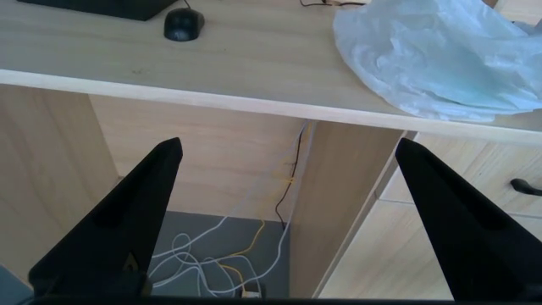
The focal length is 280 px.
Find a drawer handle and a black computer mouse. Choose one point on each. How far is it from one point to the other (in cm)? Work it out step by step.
Drawer handle: at (522, 186), depth ≈ 42.9 cm
Black computer mouse: at (185, 20), depth ≈ 44.5 cm
Offset in the image plane ≈ 59.5 cm
Depth offset = 44.5 - 42.9 = 1.6 cm
Straight-line distance = √(offset in the image plane² + depth offset²) = √(59.5² + 1.6²) = 59.5 cm
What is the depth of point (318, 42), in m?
0.488
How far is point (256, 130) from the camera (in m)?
1.029
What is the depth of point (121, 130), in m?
1.011
